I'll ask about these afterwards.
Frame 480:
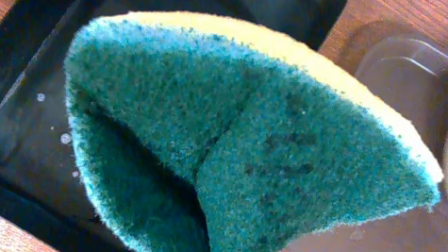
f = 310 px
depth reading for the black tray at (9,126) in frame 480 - 234 millimeters
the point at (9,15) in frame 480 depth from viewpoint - 201 millimeters
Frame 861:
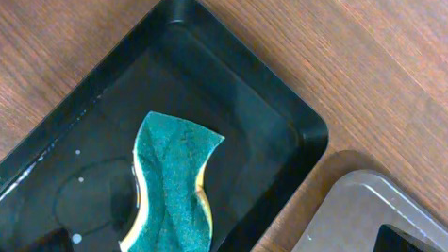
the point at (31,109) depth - 259 millimeters
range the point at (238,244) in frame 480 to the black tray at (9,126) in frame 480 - 241 millimeters
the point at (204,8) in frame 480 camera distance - 256 millimeters
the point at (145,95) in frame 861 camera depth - 279 millimeters
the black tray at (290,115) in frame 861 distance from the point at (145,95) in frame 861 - 140 millimeters
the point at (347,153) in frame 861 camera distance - 320 millimeters
